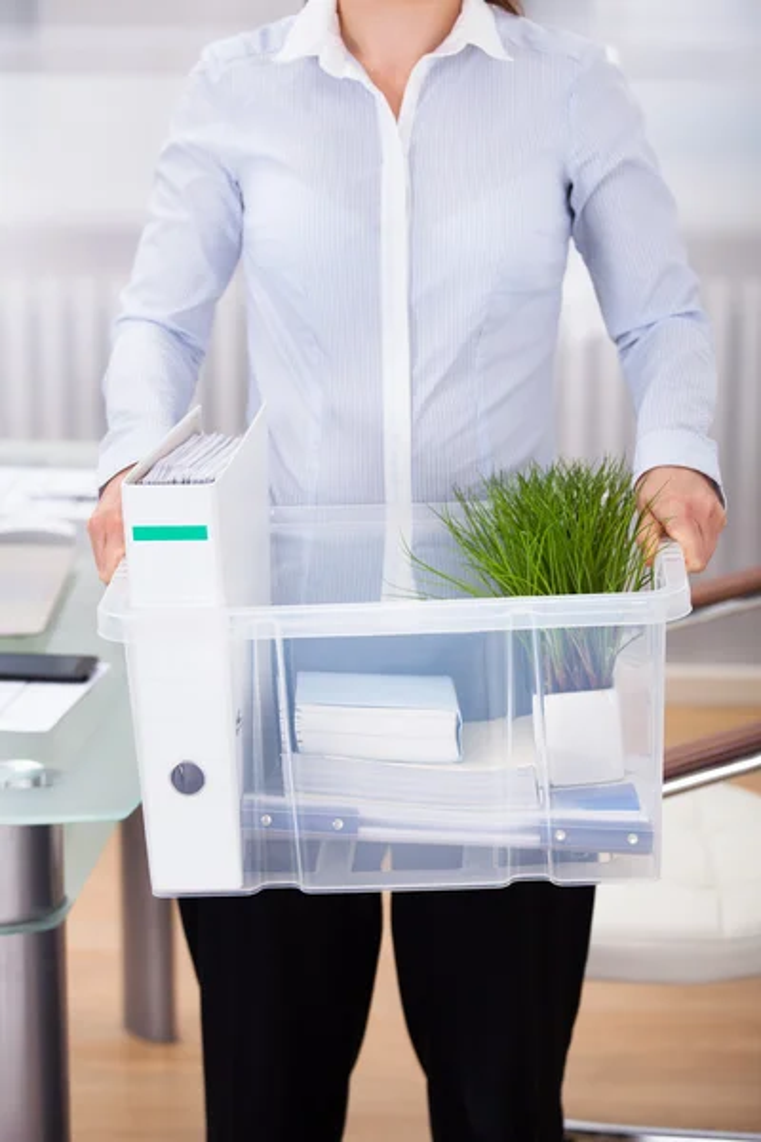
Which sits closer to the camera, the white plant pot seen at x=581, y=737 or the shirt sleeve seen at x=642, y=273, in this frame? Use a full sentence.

Of the shirt sleeve seen at x=642, y=273 and the white plant pot seen at x=581, y=737, the one nearer the lens is the white plant pot.

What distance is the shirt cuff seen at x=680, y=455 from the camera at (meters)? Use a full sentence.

In camera coordinates, the shirt cuff seen at x=680, y=455 has a depth of 2.20 metres.

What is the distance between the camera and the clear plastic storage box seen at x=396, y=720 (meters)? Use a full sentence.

The clear plastic storage box seen at x=396, y=720 lies at roughly 1.85 metres from the camera.

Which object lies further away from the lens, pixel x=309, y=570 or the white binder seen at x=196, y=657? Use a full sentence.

Measured from the camera, the farther of pixel x=309, y=570 and the white binder seen at x=196, y=657 is pixel x=309, y=570.

